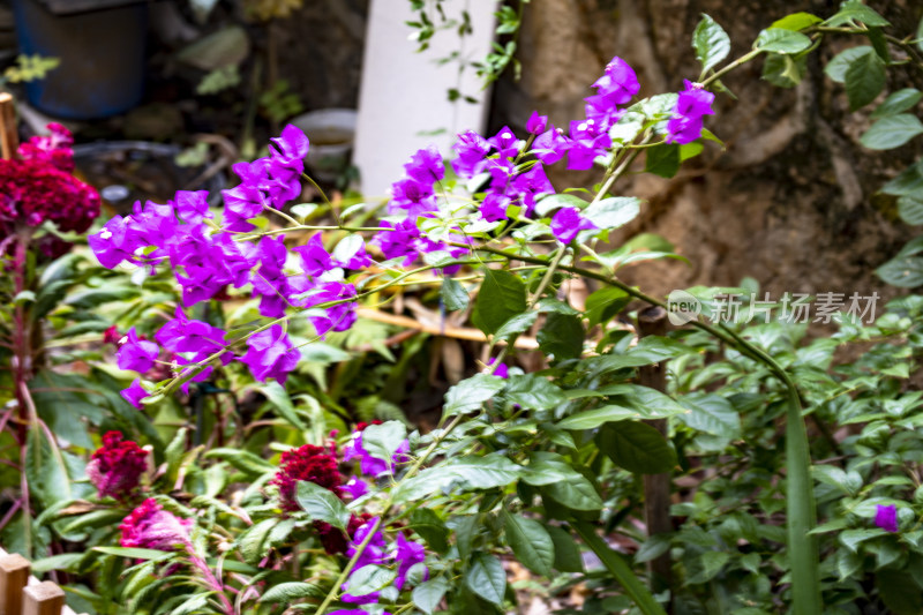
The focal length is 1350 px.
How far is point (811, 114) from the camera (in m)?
1.667
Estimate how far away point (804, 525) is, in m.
1.109
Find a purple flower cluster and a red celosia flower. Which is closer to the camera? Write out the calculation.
Purple flower cluster: at (234, 264), depth ≈ 99.5 cm
Red celosia flower: at (305, 470), depth ≈ 114.0 cm
Compare the depths: 99.5 < 114.0
Closer: purple flower cluster
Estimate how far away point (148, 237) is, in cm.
99.0
